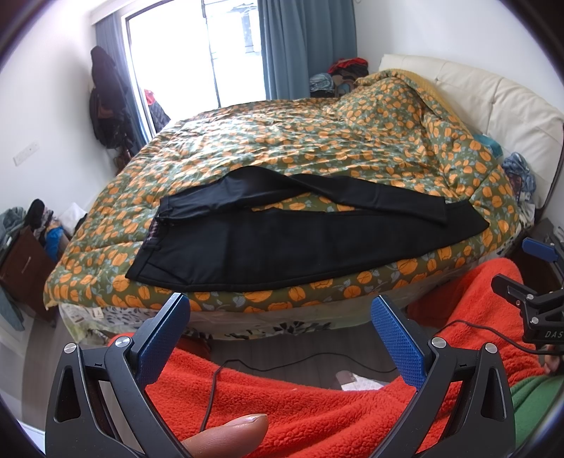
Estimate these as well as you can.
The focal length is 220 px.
**Question:** Can you tell how far the surface at (268, 322) is from the camera?
**Answer:** around 49.2 cm

**Question:** Tell me the distance from the camera to the surface at (269, 276).
**Answer:** around 40.3 cm

**Question:** Roughly how far is the surface at (238, 203) from the surface at (269, 276) in the actual scene?
**Answer:** around 22.8 cm

**Question:** If I'm looking through this camera, how far away is the surface at (296, 376)?
**Answer:** around 64.7 cm

**Question:** What is the depth value of the surface at (118, 192)?
**Answer:** around 76.3 cm

**Question:** Distance, the surface at (268, 322) to the surface at (283, 168)?
**Answer:** around 49.2 cm

**Question:** Depth of the surface at (238, 203) from the viewer?
**Answer:** around 54.4 cm

**Question:** Estimate how far from the lens the surface at (437, 163) is.
**Answer:** around 70.4 cm

